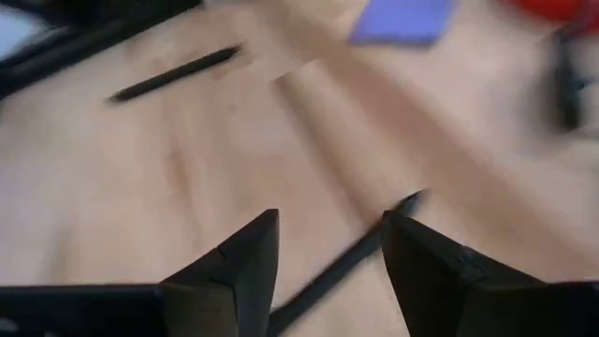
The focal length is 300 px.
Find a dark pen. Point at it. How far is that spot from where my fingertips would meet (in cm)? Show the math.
Where the fingertips would meet: at (334, 220), depth ~ 10.9 cm
Dark pen: at (217, 57), depth ~ 30.9 cm
Ahead = object depth - fingertip depth = 30.9 - 10.9 = 20.0 cm
Right of the fingertips ~ -10.0 cm
Down from the fingertips ~ -13.2 cm
Straight-line distance = sqrt(ahead**2 + right**2 + down**2) = sqrt(20.0**2 + (-10.0)**2 + (-13.2)**2) = 26.0 cm
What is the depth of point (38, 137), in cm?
31.7
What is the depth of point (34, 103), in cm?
36.2
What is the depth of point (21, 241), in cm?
23.6
